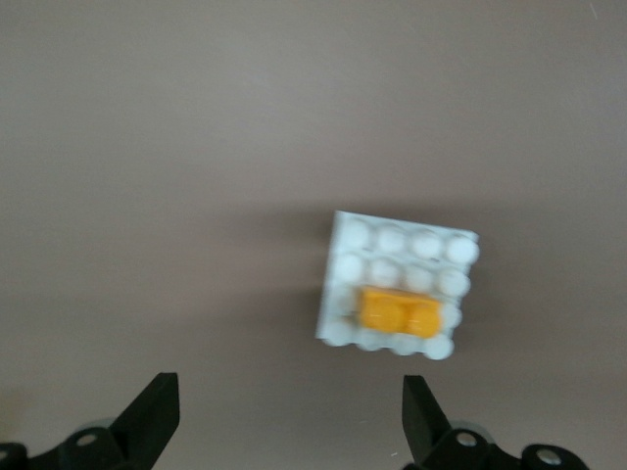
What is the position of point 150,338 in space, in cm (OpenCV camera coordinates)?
(-16.7, 10.0, 38.1)

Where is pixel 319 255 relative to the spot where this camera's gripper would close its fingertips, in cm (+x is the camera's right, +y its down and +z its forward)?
(1.3, -4.7, 19.6)

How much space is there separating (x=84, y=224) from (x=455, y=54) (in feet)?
1.199

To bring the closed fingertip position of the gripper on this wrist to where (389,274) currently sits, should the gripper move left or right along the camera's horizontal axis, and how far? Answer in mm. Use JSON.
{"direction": "right", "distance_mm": 77}

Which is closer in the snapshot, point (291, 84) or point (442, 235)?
point (291, 84)

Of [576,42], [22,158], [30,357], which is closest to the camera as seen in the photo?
[576,42]

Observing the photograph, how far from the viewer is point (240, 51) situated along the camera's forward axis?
12.51 inches

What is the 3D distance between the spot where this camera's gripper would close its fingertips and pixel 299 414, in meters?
0.268

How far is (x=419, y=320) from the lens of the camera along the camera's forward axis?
31.6 centimetres

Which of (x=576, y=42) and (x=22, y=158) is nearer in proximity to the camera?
(x=576, y=42)

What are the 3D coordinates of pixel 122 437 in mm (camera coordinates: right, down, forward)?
(-58, 59, 112)

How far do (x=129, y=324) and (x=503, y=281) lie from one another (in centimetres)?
37.1

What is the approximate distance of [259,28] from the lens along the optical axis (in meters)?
0.314

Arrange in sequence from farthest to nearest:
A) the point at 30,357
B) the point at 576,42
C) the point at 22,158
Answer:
the point at 30,357
the point at 22,158
the point at 576,42

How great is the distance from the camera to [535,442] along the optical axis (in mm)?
410

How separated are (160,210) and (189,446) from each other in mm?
261

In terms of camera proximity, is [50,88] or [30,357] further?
[30,357]

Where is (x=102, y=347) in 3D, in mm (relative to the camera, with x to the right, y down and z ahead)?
(-218, 110, 383)

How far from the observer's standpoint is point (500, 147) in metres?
0.338

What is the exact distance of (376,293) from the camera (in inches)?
13.02

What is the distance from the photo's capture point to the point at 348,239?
0.347 m

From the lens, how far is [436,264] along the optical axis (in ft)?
1.152

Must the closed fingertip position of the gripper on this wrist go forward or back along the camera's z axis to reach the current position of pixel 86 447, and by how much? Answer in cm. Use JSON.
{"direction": "back", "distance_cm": 6.5}

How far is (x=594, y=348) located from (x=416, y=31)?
0.355m

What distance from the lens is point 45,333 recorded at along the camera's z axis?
1.244 feet

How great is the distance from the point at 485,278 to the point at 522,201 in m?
0.080

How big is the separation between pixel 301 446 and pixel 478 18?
449 mm
